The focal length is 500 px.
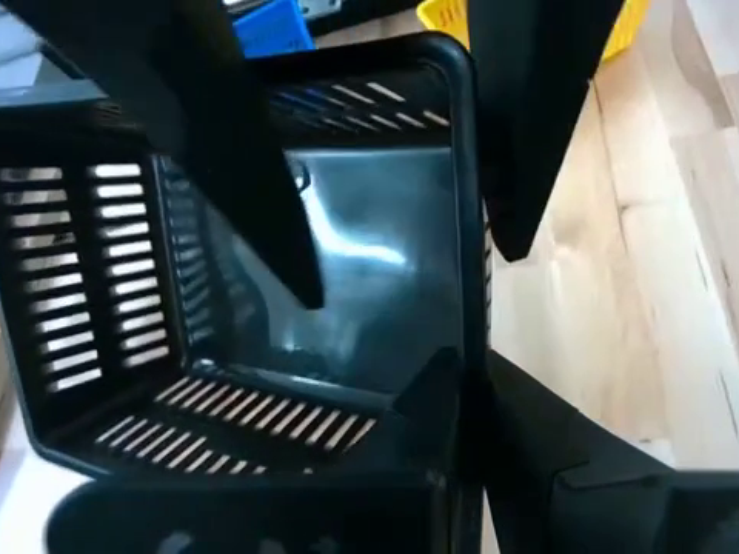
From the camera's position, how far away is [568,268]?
326mm

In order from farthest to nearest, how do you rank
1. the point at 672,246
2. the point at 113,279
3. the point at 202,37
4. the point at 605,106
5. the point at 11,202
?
the point at 605,106 → the point at 672,246 → the point at 113,279 → the point at 11,202 → the point at 202,37

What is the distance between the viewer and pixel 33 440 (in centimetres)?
16.9

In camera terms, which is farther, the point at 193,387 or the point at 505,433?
the point at 193,387

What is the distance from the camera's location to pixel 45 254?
0.17m

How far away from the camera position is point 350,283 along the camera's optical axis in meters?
0.17

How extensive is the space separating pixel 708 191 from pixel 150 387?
34.3cm

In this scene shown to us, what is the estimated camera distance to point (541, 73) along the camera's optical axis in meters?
0.07

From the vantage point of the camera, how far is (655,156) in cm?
33.4

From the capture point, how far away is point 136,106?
0.07m

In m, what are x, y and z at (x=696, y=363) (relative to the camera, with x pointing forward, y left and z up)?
(0.272, -0.192, -0.051)

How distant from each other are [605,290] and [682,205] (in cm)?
7.9

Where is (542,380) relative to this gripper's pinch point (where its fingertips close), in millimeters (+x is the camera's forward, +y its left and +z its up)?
(196, -88, -45)

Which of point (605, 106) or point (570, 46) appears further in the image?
point (605, 106)

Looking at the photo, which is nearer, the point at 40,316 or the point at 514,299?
the point at 40,316

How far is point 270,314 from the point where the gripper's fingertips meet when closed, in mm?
96

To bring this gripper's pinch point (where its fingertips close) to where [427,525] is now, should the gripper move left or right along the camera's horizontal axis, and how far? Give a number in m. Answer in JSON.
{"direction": "left", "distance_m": 0.017}

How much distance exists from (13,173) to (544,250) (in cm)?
29.0

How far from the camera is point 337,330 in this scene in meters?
0.17

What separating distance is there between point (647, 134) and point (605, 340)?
0.16m

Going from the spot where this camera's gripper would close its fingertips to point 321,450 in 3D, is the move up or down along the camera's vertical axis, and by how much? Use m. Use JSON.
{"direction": "down", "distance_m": 0.033}

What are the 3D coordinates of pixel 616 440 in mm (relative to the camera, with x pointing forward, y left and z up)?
(63, -33, -22)

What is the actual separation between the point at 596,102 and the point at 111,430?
0.38 meters

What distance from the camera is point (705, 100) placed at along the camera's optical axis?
13.24 inches

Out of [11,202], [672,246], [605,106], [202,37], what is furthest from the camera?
[605,106]

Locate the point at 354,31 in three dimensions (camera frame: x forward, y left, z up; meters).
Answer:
(0.513, 0.013, 0.250)

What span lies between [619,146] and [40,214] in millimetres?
346
